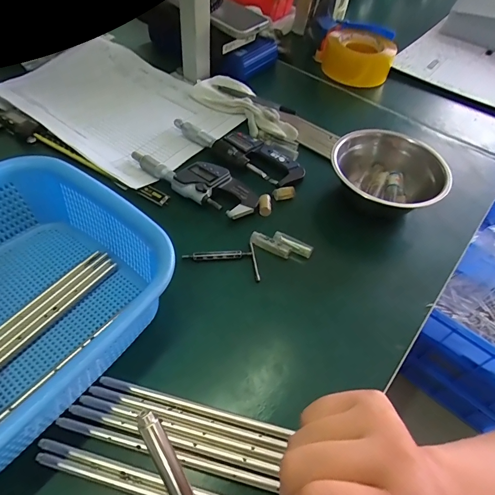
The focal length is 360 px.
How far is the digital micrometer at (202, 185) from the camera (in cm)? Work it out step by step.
Endpoints: (133, 151), (256, 207)
Actual size ≈ 15.7 cm
Size in the image = √((256 − 133)² + (207 − 151)²) = 135 px
Depth = focal length × actual size / size in the image = 360 × 15.7 / 135 = 41.9 cm
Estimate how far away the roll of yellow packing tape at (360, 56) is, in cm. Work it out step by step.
Endpoints: (315, 52), (397, 52)
Actual size ≈ 13.9 cm
Size in the image = 397 − 315 = 82 px
Depth = focal length × actual size / size in the image = 360 × 13.9 / 82 = 61.0 cm
